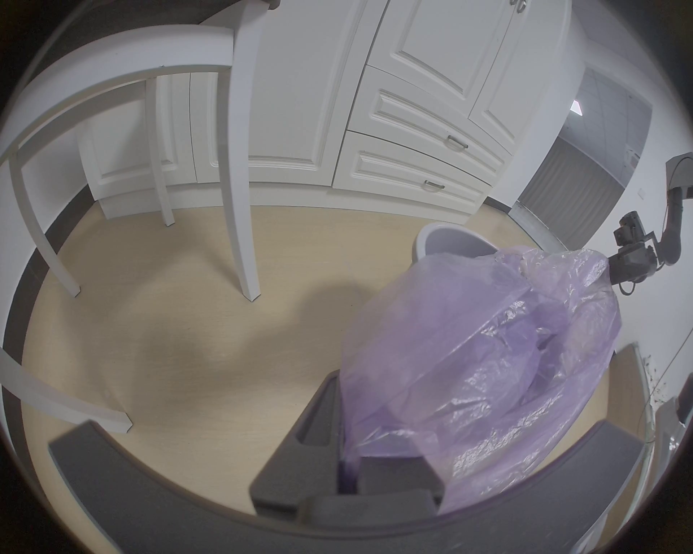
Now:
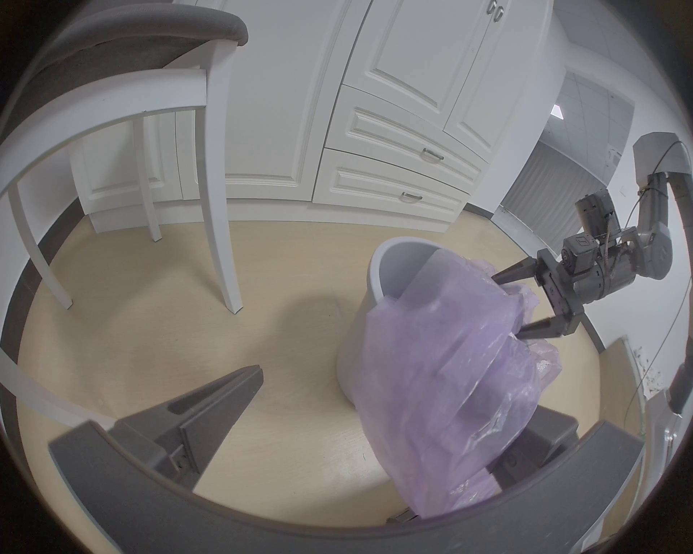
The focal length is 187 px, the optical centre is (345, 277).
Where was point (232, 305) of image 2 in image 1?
[250, 292]
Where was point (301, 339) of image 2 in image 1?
[322, 329]
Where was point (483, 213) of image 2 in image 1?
[501, 207]
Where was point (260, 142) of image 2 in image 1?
[280, 123]
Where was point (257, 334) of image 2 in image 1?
[275, 323]
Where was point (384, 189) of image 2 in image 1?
[406, 176]
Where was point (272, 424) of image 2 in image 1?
[291, 419]
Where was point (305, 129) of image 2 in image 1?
[328, 110]
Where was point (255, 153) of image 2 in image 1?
[273, 135]
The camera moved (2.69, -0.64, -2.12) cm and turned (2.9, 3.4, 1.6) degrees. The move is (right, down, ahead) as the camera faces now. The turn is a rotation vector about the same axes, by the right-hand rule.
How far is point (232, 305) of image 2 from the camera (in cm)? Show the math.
Match in image 1: (250, 292)
Lens distortion: too large to triangulate
Estimated depth ~ 32.6 cm
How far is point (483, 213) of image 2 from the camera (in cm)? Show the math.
Match in image 1: (501, 207)
Lens distortion: too large to triangulate
Estimated depth ~ 188.5 cm
